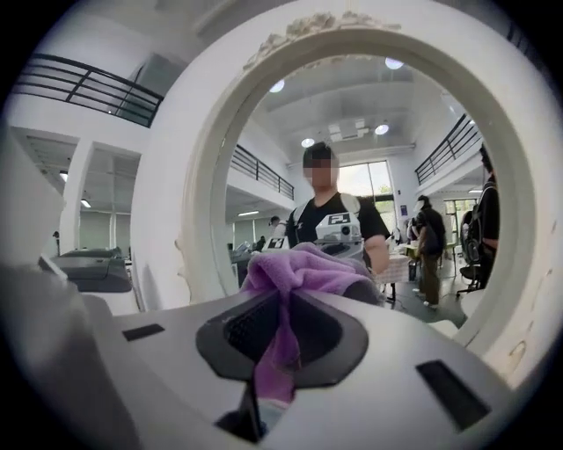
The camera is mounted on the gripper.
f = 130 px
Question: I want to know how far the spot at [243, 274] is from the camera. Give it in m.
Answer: 0.86 m

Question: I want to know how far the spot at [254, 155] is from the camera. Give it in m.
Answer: 3.86 m

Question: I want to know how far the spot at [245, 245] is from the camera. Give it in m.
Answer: 1.19 m

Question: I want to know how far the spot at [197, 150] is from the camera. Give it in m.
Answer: 0.19 m

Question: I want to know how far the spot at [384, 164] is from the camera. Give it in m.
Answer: 4.97 m

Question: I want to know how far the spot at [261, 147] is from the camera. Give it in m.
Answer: 4.23 m

